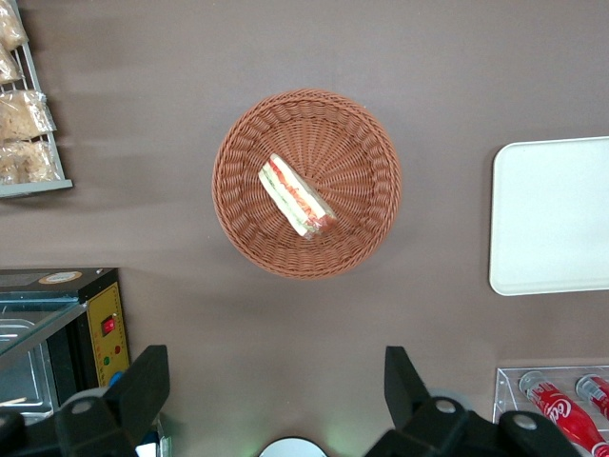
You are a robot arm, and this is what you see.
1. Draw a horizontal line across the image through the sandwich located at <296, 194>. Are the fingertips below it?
Yes.
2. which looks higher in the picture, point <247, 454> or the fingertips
In the picture, the fingertips appear higher than point <247, 454>.
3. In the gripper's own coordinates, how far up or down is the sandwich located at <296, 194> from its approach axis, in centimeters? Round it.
Shift 5 centimeters up.
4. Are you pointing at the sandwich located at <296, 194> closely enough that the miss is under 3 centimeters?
No.
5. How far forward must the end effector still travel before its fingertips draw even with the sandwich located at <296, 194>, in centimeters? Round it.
Looks like 39 centimeters.
